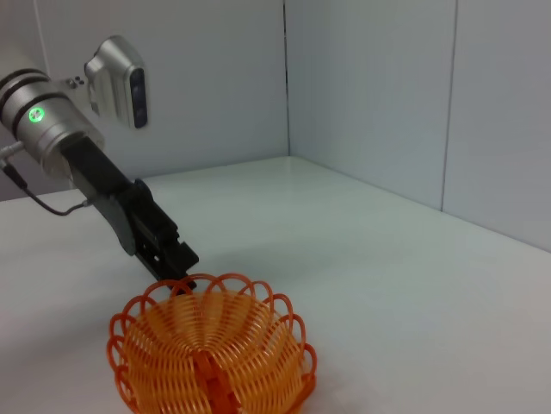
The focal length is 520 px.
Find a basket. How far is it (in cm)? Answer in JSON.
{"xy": [213, 351], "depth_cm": 37.7}
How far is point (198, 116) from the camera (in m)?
0.888
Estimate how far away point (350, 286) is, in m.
0.483
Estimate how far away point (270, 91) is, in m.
0.935
